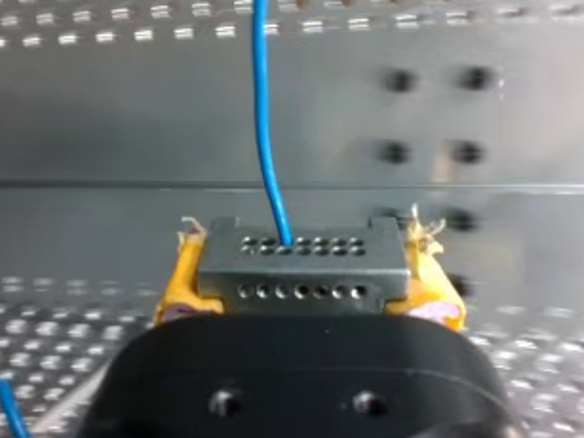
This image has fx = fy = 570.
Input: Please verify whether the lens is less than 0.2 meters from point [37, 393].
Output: No
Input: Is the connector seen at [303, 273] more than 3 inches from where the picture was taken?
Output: Yes
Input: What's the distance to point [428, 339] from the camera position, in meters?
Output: Roughly 0.08 meters
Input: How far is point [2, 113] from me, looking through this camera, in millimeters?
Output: Roughly 294 millimeters
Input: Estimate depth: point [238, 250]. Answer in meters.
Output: Roughly 0.12 meters
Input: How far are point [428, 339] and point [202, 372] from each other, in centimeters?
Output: Roughly 3 centimeters
